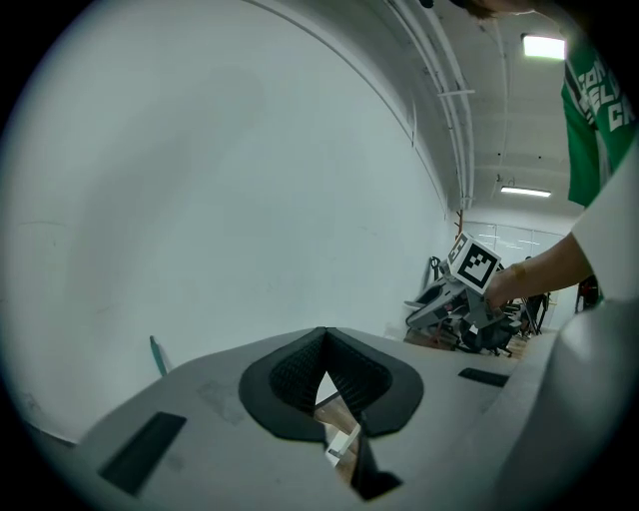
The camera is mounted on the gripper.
Prompt: Estimate the real-world distance between the surface at <257, 323> and the surface at <231, 322>. Use cm.
Response: 8.2 cm.

Prompt: What's the distance from my viewpoint to the surface at <386, 319>, in cm?
Response: 111.0 cm.

Prompt: Which is closer: the surface at <437, 239>, the surface at <333, 175>?
Response: The surface at <333, 175>.

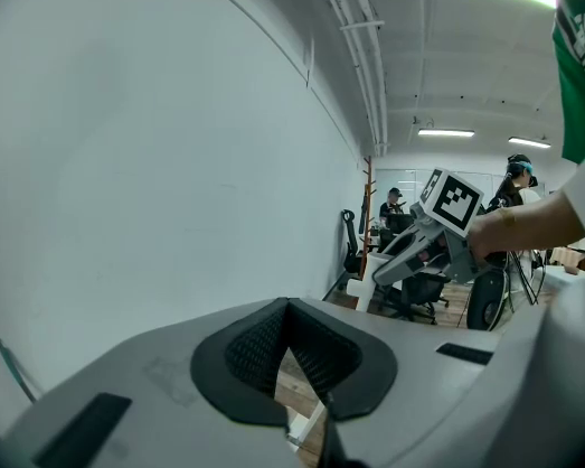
Prompt: Estimate the real-world distance between the surface at <308, 141> and the surface at <388, 123>. Use cm.
Response: 386.0 cm.

Prompt: What's the distance from my viewpoint to the surface at <375, 86>, in cm?
Response: 164.5 cm.

Prompt: Which is closer: the surface at <172, 296>, the surface at <414, 165>?
Response: The surface at <172, 296>.

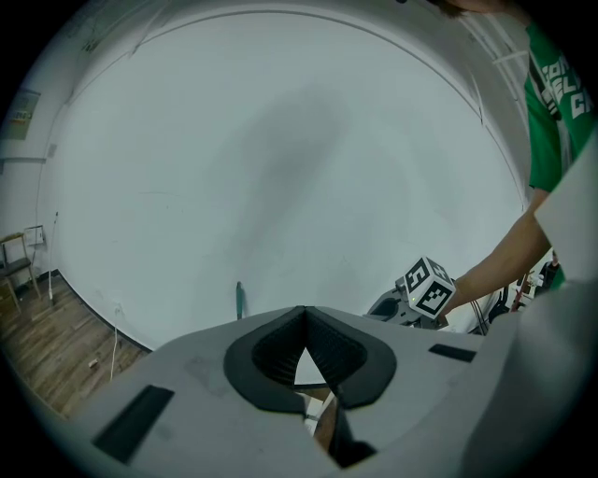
Prompt: Estimate the real-world distance between the surface at <380, 141> and the surface at <363, 133>. Use cm.
Response: 7.0 cm.

Prompt: What's the distance from my viewpoint to the surface at <339, 299>, in cm?
Response: 50.0 cm.

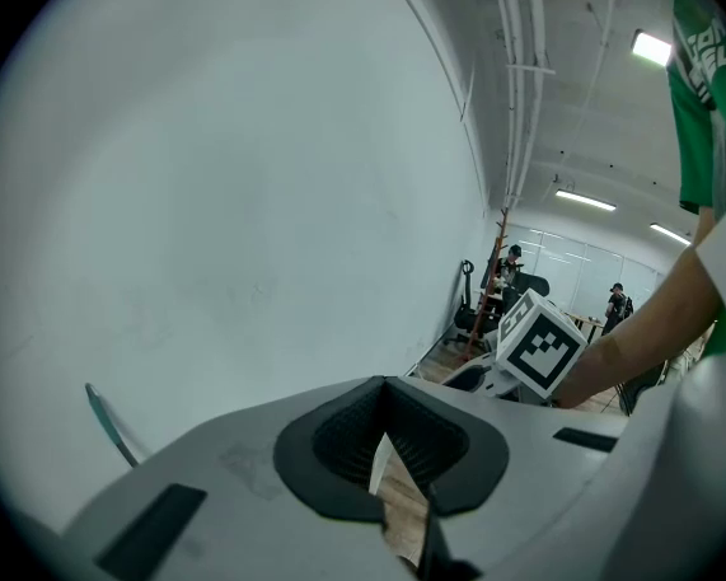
Prompt: Estimate the real-world distance between the surface at <435, 378> and the surface at <263, 362>. Use cm.
Response: 155.6 cm.

Prompt: What's the distance from my viewpoint to the surface at <212, 200>, in cm?
Response: 25.6 cm.

